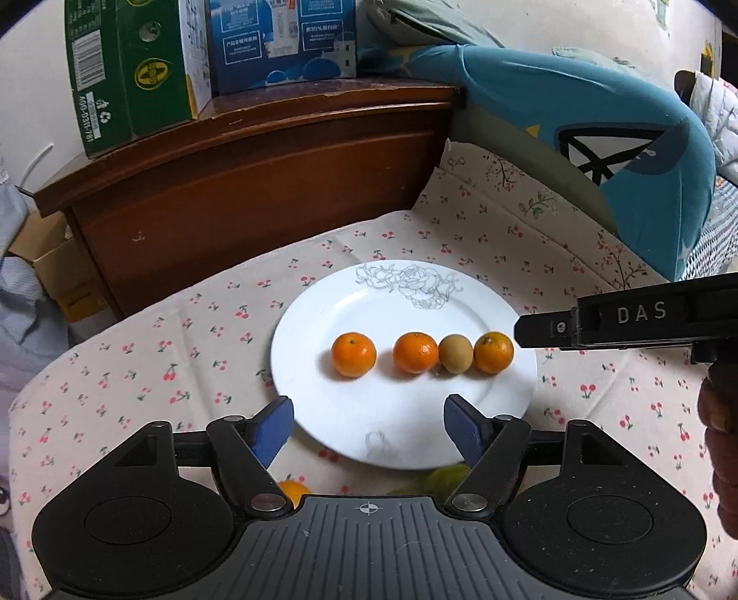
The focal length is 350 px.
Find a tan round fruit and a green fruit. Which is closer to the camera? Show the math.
Tan round fruit: pixel (455, 353), depth ≈ 23.8 cm
Green fruit: pixel (445, 477), depth ≈ 17.4 cm
Compare the depths: 17.4 < 23.8
Closer to the camera: green fruit
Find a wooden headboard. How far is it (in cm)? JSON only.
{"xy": [258, 194], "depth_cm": 33.3}
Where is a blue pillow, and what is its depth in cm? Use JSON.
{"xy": [599, 152], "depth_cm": 23.0}
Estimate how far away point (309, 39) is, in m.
0.40
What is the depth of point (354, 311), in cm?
29.7
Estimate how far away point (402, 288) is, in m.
0.32
